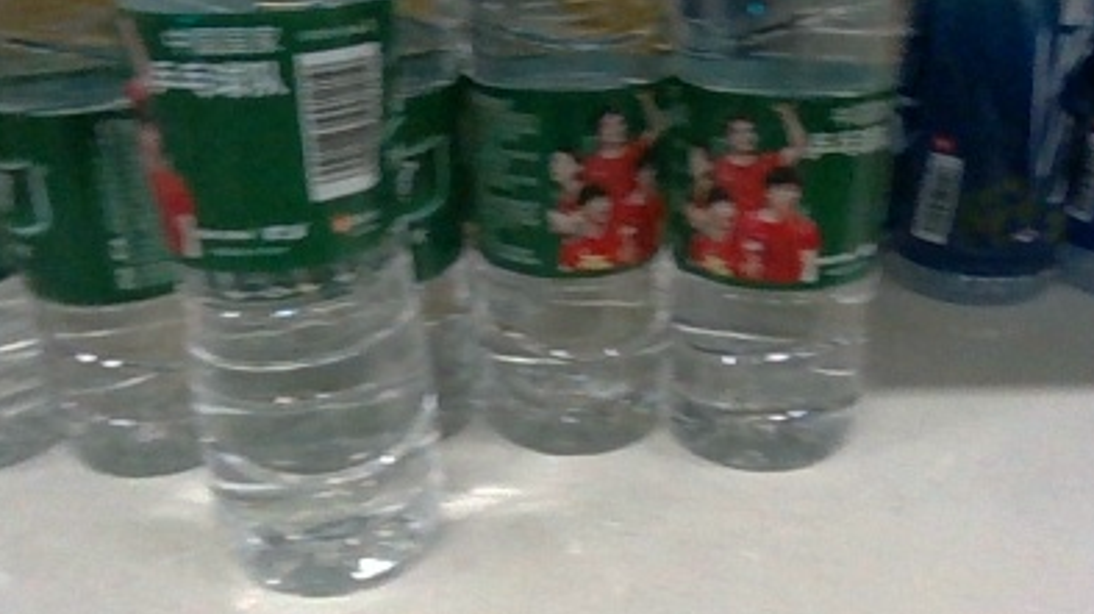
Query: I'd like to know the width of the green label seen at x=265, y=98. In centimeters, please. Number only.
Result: 4.5
